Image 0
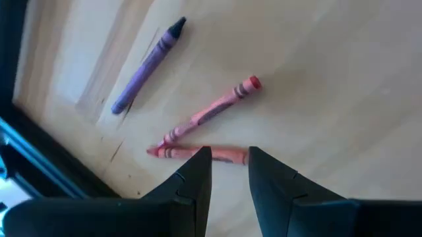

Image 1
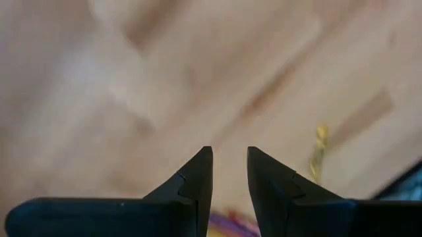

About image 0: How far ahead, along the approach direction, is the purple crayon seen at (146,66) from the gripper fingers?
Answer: Around 2 in forward.
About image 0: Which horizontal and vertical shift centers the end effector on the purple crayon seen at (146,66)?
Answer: Move the gripper 2 in left and 2 in up.
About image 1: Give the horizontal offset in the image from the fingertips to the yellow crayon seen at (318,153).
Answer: That's 4 in right.
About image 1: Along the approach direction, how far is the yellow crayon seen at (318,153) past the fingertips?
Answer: That'd be 4 in.
